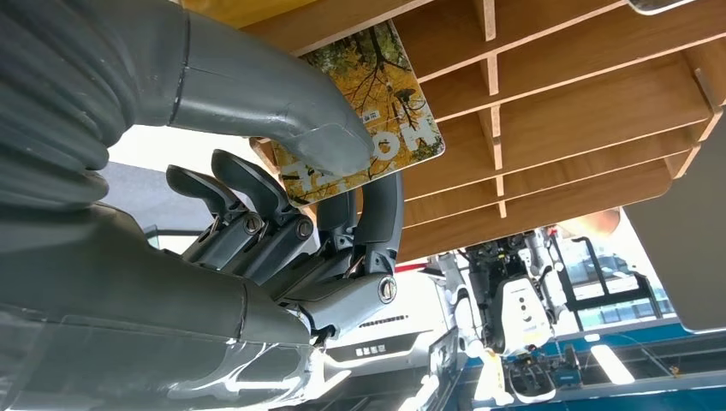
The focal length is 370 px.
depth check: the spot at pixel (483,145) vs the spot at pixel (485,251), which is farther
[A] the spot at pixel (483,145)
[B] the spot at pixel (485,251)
B
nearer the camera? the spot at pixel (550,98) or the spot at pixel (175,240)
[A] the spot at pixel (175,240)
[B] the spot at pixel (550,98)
B
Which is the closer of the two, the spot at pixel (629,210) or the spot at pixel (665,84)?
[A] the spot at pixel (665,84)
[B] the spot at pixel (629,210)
A
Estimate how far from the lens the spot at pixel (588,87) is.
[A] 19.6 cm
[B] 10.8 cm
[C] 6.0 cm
A
